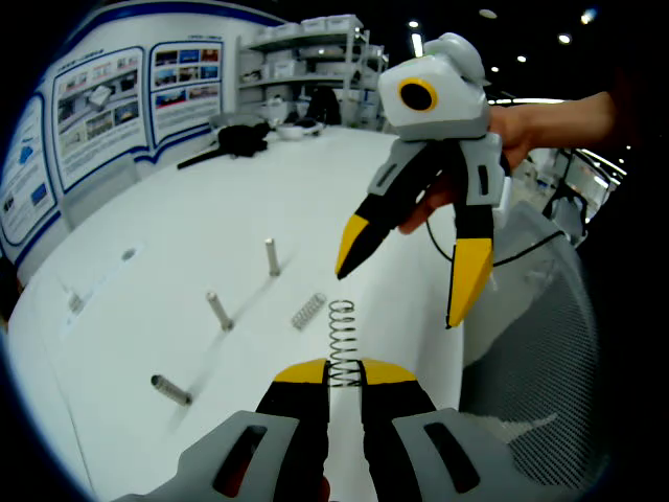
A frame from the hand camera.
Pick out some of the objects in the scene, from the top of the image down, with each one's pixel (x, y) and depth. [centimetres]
white storage box: [324, 68], 284.1 cm
silver metal bolt: [270, 244], 26.6 cm
silver metal bolt: [226, 323], 22.1 cm

